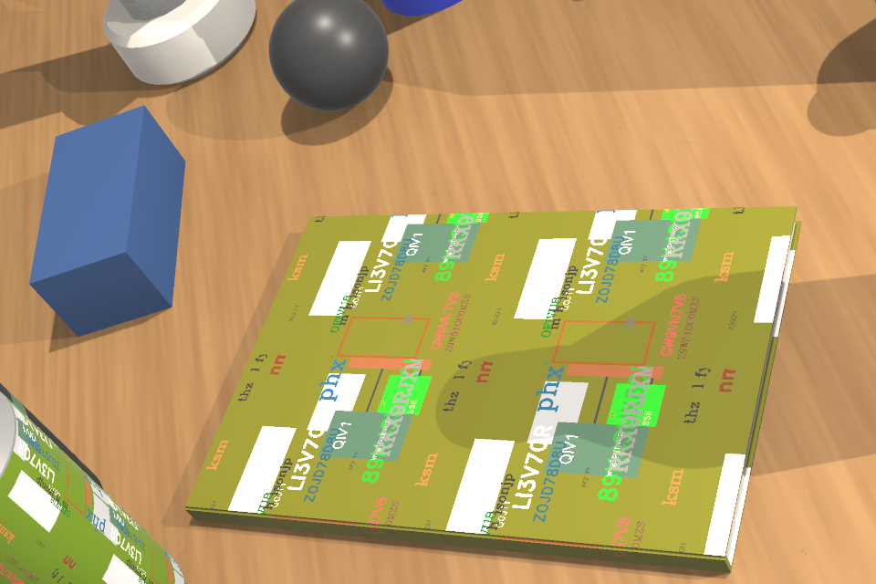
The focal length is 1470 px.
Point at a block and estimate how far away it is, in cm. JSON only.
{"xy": [109, 223], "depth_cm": 65.8}
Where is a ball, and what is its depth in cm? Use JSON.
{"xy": [328, 52], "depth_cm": 66.9}
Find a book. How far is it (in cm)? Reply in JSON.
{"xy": [513, 382], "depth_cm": 55.4}
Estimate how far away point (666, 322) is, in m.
0.544
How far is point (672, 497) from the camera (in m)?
0.497
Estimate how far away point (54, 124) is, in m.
0.800
